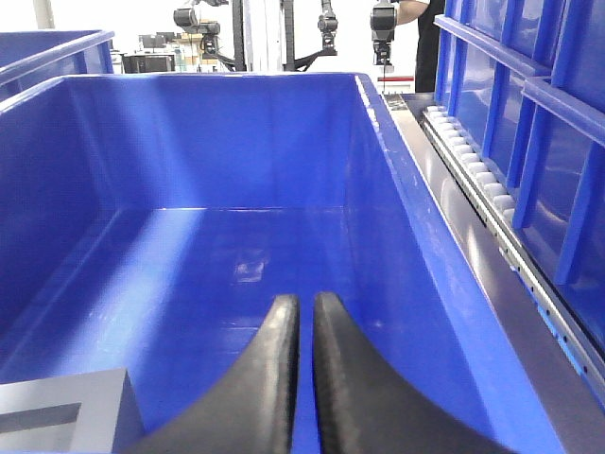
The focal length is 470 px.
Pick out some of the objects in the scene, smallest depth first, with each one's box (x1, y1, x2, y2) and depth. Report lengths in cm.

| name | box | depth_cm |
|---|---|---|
| gray box | [0, 369, 144, 453] | 23.9 |
| blue plastic bin | [552, 0, 605, 112] | 42.3 |
| blue plastic bin | [513, 79, 605, 351] | 45.4 |
| blue plastic bin | [0, 74, 562, 454] | 56.9 |
| blue plastic bin | [0, 30, 114, 100] | 61.0 |
| blue plastic bin | [435, 16, 550, 196] | 72.7 |

